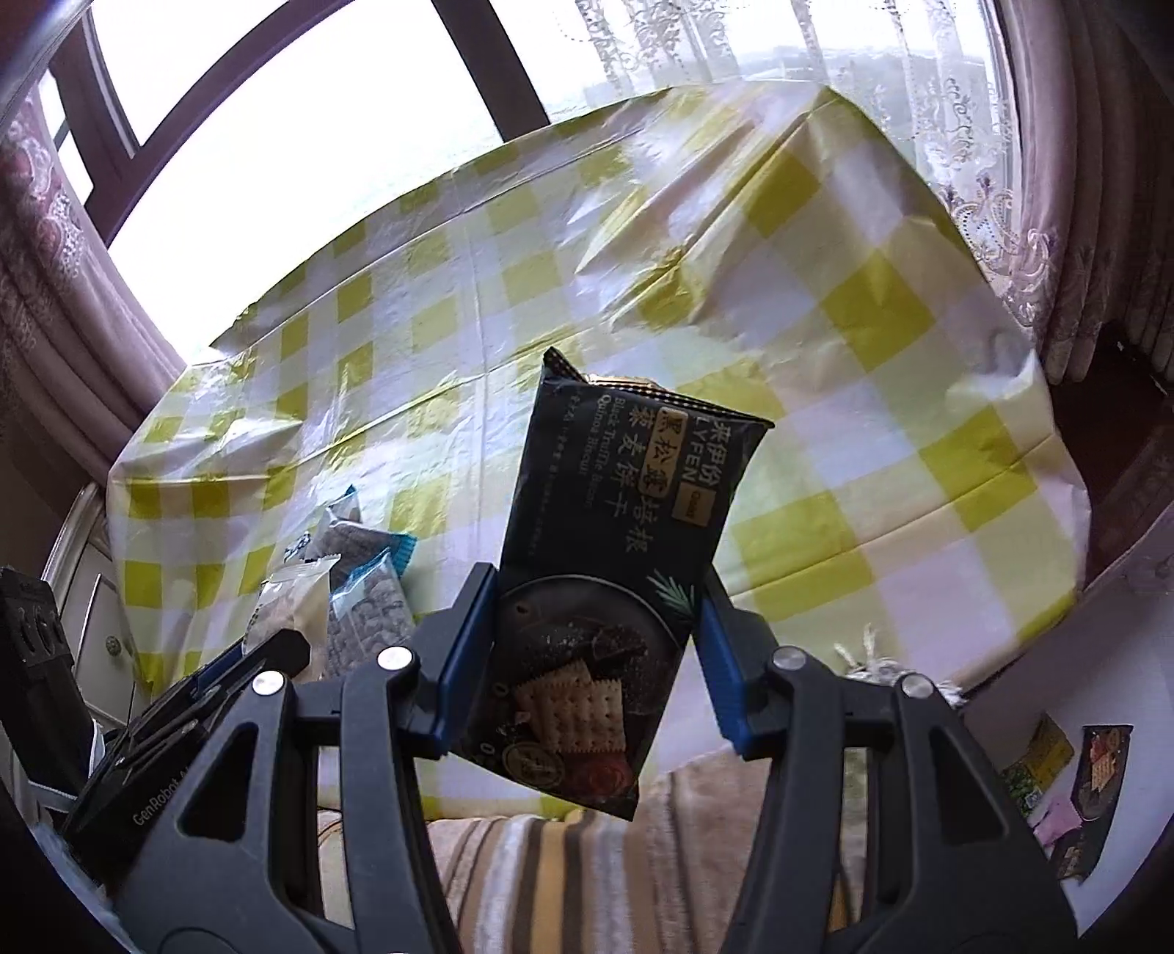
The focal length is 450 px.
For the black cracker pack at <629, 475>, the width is 49 millimetres.
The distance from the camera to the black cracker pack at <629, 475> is 105 millimetres.
